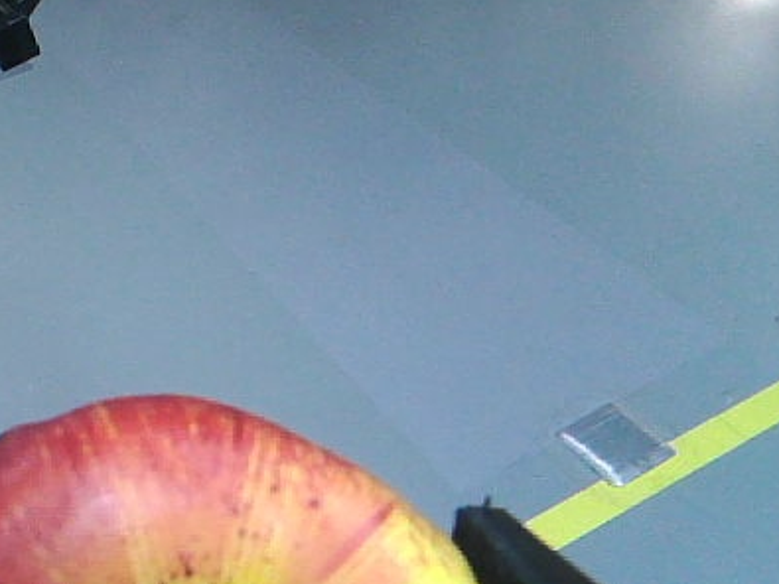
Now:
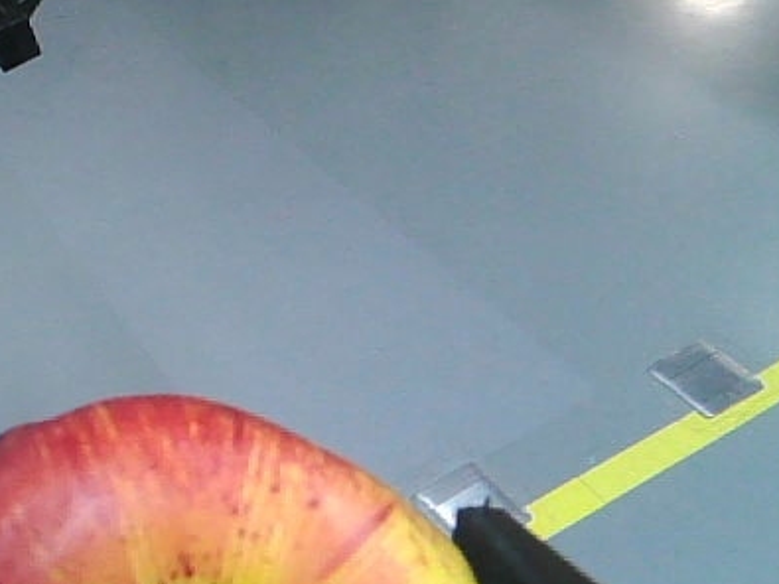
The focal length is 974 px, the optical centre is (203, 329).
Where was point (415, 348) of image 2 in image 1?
[543, 297]
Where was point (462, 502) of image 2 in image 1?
[606, 437]
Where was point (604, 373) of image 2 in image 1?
[732, 321]
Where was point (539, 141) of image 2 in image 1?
[645, 105]
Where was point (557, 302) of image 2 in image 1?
[679, 255]
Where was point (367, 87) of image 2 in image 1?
[468, 55]
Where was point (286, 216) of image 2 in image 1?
[402, 175]
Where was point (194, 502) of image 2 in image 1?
moved
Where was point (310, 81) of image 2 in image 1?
[411, 50]
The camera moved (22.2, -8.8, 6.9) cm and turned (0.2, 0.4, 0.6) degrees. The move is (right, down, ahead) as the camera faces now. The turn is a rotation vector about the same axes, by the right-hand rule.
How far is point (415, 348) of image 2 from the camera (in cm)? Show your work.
Match in image 1: (543, 297)
Lens distortion: small
Corrected for the turn = (543, 297) rotated by (-0.2, -0.4, -0.6) degrees = (535, 297)
Parallax in x = 535 - 415 = 120 px
Pixels from centre = 535 - 203 = 332 px
Depth = (focal length * move right - pixels from centre * move ahead) / parallax = (974 * 22.2 - 332 * 6.9) / 120 = (21622.8 - 2290.8) / 120 = 19332 / 120 = 161.1 cm
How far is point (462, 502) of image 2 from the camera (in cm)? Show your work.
Match in image 1: (606, 437)
Lens distortion: small
Corrected for the turn = (606, 437) rotated by (-0.2, -0.4, -0.6) degrees = (599, 436)
Parallax in x = 599 - 462 = 137 px
Pixels from centre = 599 - 203 = 396 px
Depth = (focal length * move right - pixels from centre * move ahead) / parallax = (974 * 22.2 - 396 * 6.9) / 137 = (21622.8 - 2732.4) / 137 = 18890.4 / 137 = 137.9 cm
